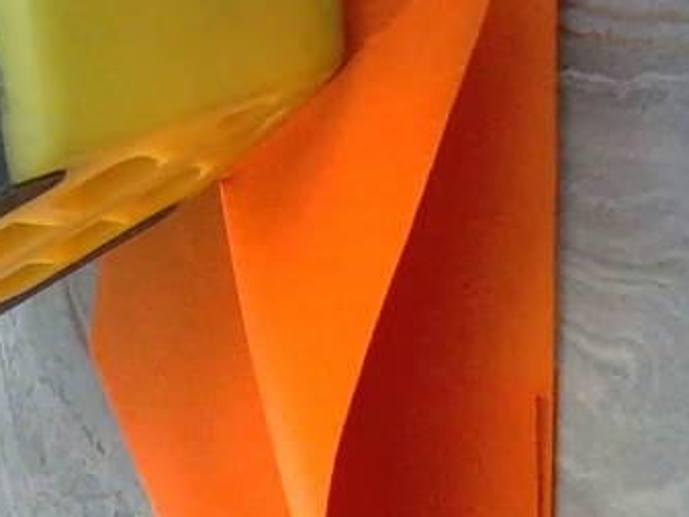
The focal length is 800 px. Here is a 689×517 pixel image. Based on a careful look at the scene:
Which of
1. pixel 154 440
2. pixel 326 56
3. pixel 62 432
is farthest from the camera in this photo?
pixel 62 432

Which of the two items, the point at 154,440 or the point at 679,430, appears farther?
the point at 154,440

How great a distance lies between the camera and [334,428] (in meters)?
0.094

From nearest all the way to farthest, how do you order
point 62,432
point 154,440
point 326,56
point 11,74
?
point 11,74, point 326,56, point 154,440, point 62,432

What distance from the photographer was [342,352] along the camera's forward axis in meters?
0.095

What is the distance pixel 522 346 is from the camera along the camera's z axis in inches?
3.35

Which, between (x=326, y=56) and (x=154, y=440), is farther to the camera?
(x=154, y=440)

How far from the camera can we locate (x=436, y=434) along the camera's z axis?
0.290 ft

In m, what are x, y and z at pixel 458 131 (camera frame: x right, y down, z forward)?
(0.013, -0.014, 0.091)

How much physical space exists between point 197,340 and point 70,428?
4.8cm

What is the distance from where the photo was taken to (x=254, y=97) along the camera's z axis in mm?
82

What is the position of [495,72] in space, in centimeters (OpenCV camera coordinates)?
(1.6, -2.0, 9.0)

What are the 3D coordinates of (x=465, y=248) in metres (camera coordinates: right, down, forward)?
(0.013, -0.001, 0.089)

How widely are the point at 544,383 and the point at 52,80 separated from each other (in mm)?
56

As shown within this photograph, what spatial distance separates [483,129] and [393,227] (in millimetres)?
15

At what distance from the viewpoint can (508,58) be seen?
0.089 meters

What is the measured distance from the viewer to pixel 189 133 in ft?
0.262

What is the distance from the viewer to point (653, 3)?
8.2cm

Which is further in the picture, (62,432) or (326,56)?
(62,432)

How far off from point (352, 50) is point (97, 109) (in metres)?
0.036

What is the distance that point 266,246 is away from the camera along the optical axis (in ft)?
0.334

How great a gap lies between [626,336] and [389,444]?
0.029 metres

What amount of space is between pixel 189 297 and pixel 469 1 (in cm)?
6.2
